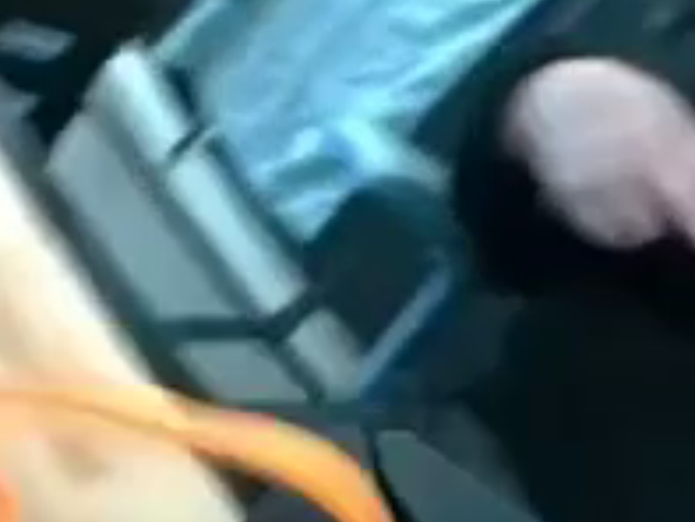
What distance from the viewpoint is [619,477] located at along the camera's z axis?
2.142ft

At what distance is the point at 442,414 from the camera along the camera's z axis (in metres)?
0.72

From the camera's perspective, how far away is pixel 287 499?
87 mm

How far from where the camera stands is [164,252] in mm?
2192

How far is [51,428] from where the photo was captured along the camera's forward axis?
0.28m

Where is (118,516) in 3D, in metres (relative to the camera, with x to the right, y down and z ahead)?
(-0.056, 0.062, 0.272)

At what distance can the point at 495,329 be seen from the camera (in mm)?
752

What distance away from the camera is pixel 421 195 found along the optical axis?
0.80m

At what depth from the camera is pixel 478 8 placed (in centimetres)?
209.9

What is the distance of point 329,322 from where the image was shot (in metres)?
2.20
